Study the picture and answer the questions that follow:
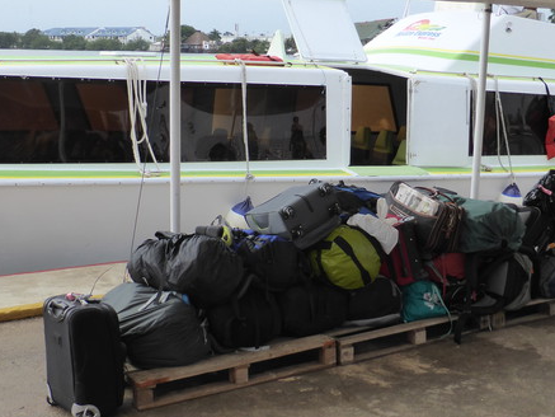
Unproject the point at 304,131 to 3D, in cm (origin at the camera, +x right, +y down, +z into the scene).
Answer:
(27, -78, 865)

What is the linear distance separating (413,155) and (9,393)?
5.65 meters

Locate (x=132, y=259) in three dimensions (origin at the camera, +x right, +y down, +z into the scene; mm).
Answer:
(-886, 316, 5292)

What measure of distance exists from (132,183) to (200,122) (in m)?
0.88

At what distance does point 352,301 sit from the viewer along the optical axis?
18.1 feet

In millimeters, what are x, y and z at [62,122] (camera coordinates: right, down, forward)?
(-1927, -772, 7789)

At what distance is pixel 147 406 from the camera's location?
4705 mm

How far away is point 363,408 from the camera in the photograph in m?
4.71

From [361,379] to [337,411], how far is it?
0.49 metres

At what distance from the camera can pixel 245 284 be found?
5019mm

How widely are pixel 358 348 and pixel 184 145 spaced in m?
3.25

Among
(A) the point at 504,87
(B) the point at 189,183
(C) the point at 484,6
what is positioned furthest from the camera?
(A) the point at 504,87

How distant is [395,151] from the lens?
953 centimetres

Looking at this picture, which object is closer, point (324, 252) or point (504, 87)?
point (324, 252)

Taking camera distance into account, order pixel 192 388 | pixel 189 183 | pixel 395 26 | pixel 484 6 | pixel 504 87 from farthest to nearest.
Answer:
pixel 395 26 → pixel 504 87 → pixel 189 183 → pixel 484 6 → pixel 192 388

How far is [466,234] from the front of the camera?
570 cm

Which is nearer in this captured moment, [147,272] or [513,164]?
[147,272]

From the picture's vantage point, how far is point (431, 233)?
562 centimetres

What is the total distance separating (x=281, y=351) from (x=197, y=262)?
2.59 feet

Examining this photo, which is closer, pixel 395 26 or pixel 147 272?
pixel 147 272

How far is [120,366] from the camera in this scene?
459 cm

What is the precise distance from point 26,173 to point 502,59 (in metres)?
5.75

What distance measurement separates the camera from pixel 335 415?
4.63 metres
